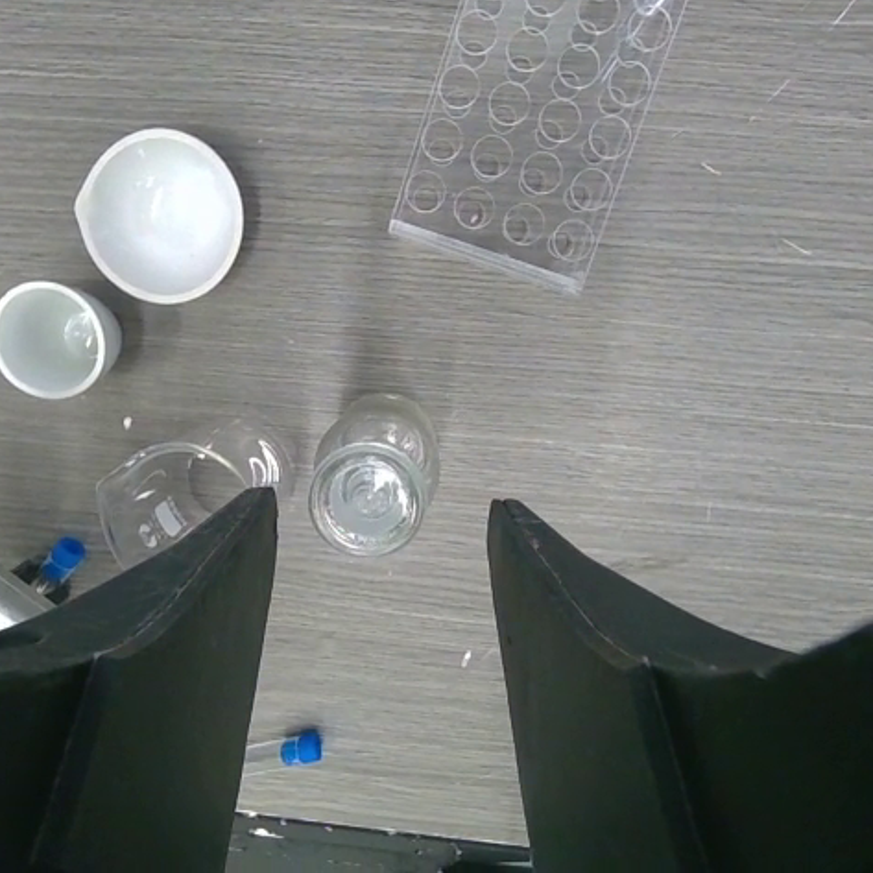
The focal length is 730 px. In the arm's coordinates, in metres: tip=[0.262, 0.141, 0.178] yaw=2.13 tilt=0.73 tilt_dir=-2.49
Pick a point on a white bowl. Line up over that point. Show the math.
White bowl: pixel (157, 209)
Going straight down, the gripper lands at: (402, 448)
Error right in the image ≈ -0.101 m
Error up in the image ≈ 0.083 m
Image right, in the arm's axes = (cos(yaw), sin(yaw)) = (cos(2.13), sin(2.13)) = (-0.531, 0.848)
Image up, in the arm's axes = (-sin(yaw), cos(yaw)) = (-0.848, -0.531)
Move = error right · image right + error up · image up = -0.101 · (-0.531, 0.848) + 0.083 · (-0.848, -0.531) = (-0.017, -0.130) m
Goal = tip + move = (0.262, 0.141) + (-0.017, -0.130) = (0.245, 0.011) m
Distance to move = √((-0.017)² + (-0.130)²) = 0.131 m
Lined up to begin with (within 0.02 m)? 0.131 ≥ 0.02, so no
